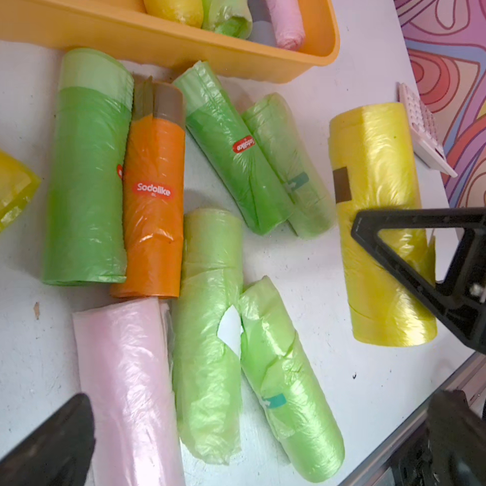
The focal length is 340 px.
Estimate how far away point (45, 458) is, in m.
0.077
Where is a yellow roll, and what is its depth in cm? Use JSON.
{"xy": [371, 148], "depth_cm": 19.3}
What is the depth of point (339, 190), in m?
0.207
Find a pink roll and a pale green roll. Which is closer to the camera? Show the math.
Pink roll: at (119, 333), depth ≈ 19.4 cm
Pale green roll: at (277, 367), depth ≈ 26.0 cm
Depths: 19.4 < 26.0
Answer: pink roll
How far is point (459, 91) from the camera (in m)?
0.656
